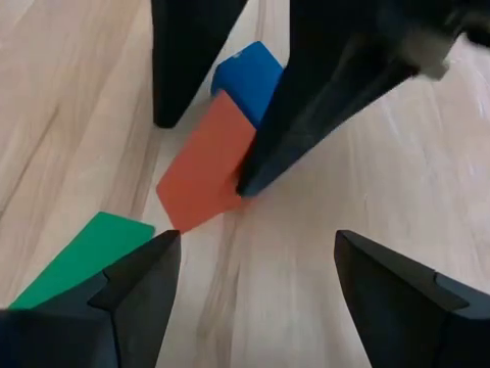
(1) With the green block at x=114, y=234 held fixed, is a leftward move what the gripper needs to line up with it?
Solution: Yes
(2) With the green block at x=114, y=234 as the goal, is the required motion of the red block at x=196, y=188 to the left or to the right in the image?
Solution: Left
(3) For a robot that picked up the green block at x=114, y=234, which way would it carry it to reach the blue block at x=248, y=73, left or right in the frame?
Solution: Right
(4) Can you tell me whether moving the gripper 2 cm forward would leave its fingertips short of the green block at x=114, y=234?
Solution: Yes
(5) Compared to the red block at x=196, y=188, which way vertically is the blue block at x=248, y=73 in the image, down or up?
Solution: Up
